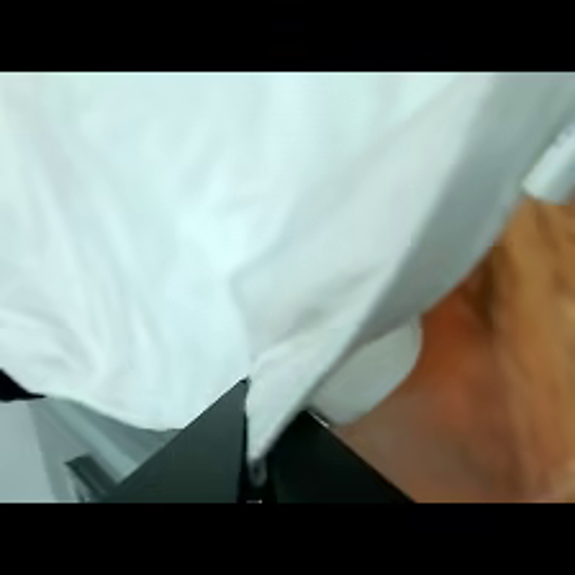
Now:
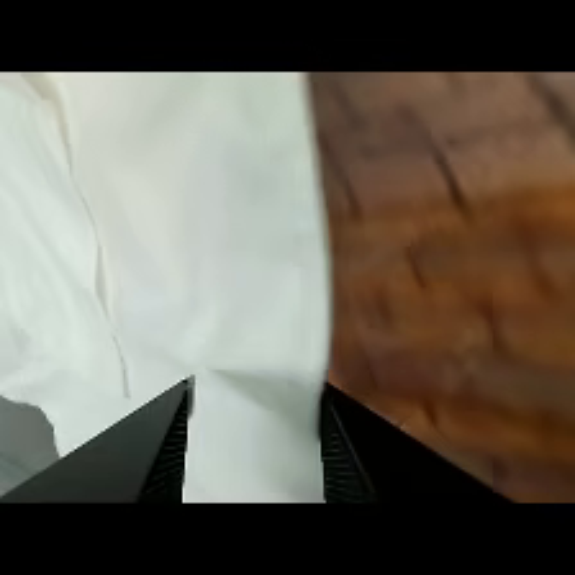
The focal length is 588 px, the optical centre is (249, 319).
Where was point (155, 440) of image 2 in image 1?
on the gripper
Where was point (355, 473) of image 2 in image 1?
on the gripper
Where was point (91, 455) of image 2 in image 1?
on the gripper
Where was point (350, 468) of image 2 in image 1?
on the gripper
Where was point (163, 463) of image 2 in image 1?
on the gripper
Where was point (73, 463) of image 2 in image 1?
on the gripper
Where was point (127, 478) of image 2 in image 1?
on the gripper
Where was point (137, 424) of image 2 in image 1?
on the gripper
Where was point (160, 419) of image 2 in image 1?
on the gripper
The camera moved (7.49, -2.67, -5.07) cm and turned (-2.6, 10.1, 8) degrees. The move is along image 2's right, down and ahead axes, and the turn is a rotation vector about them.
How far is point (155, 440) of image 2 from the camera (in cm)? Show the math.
In image 1: it moves with the camera, so can't triangulate
Estimated depth ≈ 12.5 cm
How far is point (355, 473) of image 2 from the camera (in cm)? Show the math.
In image 1: it moves with the camera, so can't triangulate
Estimated depth ≈ 12.9 cm
